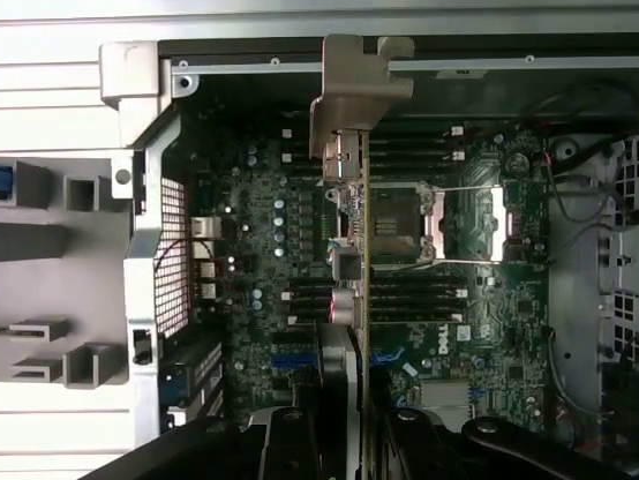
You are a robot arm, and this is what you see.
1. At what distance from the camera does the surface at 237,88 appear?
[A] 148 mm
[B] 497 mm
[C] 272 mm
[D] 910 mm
[C]
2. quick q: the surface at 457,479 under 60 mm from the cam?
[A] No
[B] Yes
[A]
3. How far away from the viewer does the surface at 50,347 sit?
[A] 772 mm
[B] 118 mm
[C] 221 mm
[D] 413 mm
[D]
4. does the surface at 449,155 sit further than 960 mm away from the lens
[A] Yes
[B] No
[B]
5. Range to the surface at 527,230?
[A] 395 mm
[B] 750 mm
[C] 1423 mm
[A]
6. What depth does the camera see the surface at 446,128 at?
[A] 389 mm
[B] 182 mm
[A]
